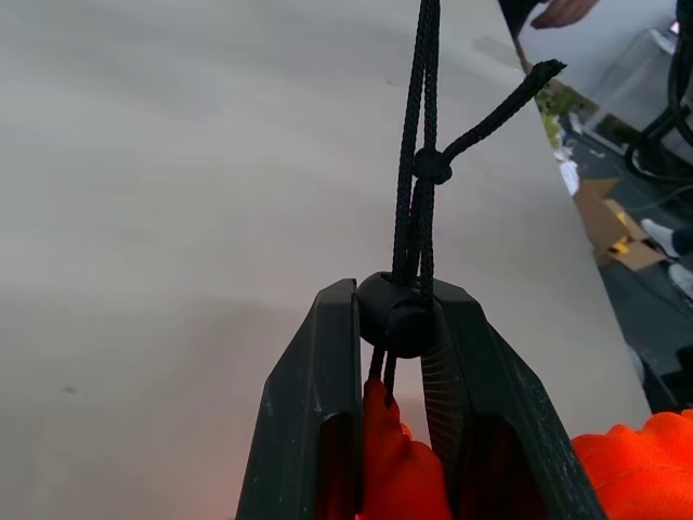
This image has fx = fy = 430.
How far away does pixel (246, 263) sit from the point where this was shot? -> 14.6 cm
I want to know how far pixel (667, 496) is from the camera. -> 8.2 cm
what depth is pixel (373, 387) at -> 8.4 cm
